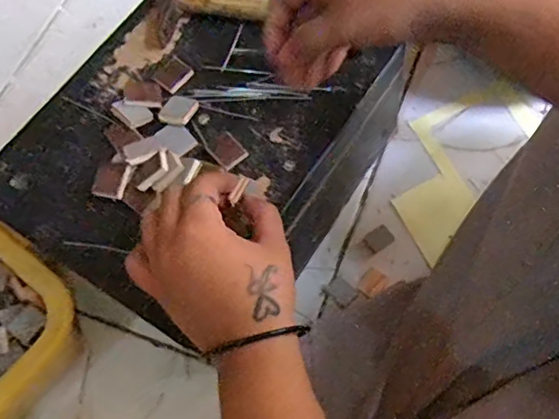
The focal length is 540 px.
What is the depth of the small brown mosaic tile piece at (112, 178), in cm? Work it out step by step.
Edges: (121, 162), (106, 198)
Real span ≈ 2.6 cm
Span in pixels = √((121 − 106)² + (198 − 162)²) = 39 px
Distance from the camera = focal length × real span ÷ span in pixels = 540 × 2.6 ÷ 39 = 36.0 cm
